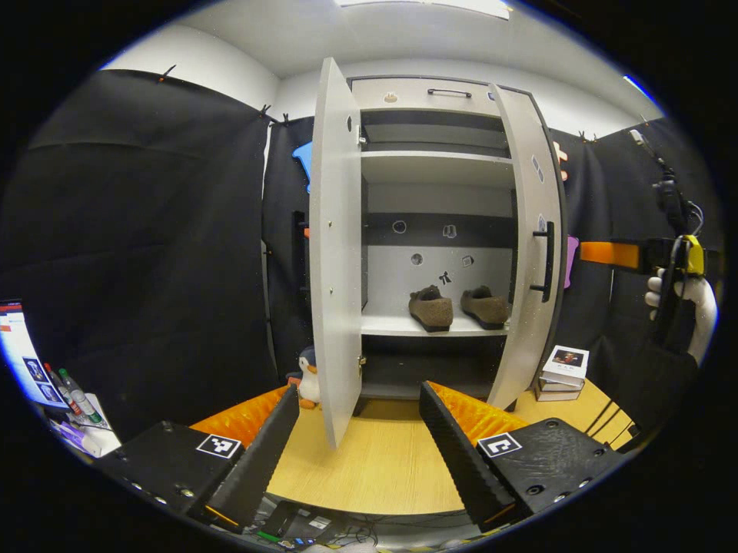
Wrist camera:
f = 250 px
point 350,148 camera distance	40.9 centimetres
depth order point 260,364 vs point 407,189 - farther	Point 260,364
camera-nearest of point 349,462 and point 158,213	Point 349,462
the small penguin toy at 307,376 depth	68.0 centimetres
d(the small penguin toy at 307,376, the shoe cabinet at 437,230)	66.5 centimetres
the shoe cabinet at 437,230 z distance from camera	76.4 centimetres
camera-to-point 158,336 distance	56.8 centimetres
